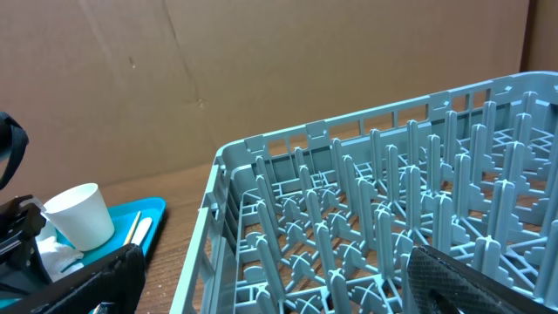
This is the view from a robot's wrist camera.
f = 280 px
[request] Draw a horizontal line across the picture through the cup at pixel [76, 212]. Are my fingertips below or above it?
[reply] Below
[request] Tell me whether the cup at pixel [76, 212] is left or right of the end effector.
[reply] Left
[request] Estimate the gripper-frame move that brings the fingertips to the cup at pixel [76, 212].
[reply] Left: 282 millimetres, then down: 163 millimetres, then forward: 250 millimetres
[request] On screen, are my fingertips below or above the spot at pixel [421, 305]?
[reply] Above
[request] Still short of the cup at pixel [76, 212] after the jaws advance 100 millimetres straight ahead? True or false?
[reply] True
